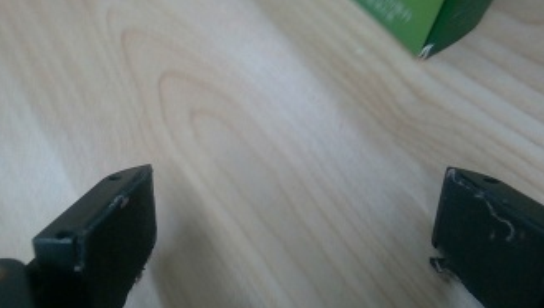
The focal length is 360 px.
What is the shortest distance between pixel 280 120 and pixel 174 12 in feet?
0.221

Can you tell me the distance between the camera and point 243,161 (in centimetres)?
11.6

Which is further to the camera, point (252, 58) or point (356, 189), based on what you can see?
point (252, 58)

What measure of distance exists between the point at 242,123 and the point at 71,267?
0.074 meters

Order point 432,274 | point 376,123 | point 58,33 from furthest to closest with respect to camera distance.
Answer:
point 58,33
point 376,123
point 432,274

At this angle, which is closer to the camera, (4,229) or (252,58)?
(4,229)

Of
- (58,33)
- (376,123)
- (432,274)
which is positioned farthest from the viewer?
(58,33)

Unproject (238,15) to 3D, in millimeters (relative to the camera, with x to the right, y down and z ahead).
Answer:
(-13, -55, 145)

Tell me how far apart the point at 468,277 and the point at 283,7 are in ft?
0.379

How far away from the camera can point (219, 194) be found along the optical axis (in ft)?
0.365

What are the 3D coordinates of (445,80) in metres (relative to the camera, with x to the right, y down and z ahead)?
(0.060, -0.025, 0.128)

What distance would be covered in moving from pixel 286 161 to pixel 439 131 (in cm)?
5.0

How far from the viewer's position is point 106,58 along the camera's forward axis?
138 mm

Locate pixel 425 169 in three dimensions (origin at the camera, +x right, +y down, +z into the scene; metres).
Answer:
(0.048, 0.005, 0.113)

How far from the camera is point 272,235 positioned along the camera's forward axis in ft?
0.344

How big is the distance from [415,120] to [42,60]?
0.141 metres

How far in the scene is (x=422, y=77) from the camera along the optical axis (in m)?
0.129

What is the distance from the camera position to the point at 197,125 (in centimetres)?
12.3

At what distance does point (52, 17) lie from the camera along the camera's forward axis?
149mm

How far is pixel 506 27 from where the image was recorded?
0.138 metres

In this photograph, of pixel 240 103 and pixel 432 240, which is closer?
pixel 432 240

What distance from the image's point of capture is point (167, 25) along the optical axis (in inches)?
5.68
